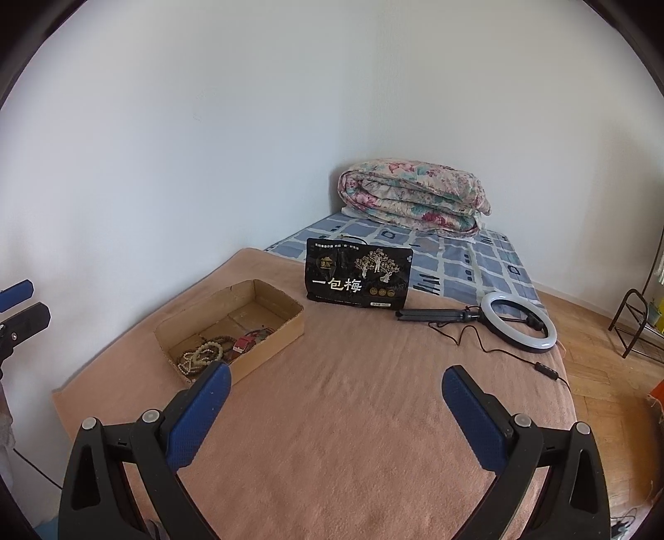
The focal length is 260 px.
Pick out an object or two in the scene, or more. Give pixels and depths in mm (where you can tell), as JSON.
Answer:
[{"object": "black pouch", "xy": [358, 277], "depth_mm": 569}, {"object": "wood floor", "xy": [601, 357]}, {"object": "tan blanket", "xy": [352, 415], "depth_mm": 352}, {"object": "ring light", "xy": [518, 320]}]

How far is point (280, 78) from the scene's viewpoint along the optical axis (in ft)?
2.120

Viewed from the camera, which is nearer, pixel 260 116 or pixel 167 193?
pixel 167 193

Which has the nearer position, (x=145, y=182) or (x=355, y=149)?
(x=145, y=182)

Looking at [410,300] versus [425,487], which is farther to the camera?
[410,300]

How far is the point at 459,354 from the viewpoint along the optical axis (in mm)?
468

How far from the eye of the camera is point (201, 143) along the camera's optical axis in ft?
1.678

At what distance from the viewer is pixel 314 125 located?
3.042 ft

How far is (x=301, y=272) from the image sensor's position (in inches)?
27.92

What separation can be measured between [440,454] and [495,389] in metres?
0.183

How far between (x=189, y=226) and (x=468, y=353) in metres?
0.727

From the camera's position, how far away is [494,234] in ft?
4.329

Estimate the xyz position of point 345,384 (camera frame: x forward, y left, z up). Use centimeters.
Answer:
(40.5, -1.9, -15.8)

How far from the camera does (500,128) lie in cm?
107.3

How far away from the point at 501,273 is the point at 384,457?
87.0 centimetres

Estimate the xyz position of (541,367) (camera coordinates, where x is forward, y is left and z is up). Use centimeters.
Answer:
(40.6, -45.8, -17.4)

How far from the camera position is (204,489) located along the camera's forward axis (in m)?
0.223

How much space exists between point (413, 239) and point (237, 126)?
0.818 m
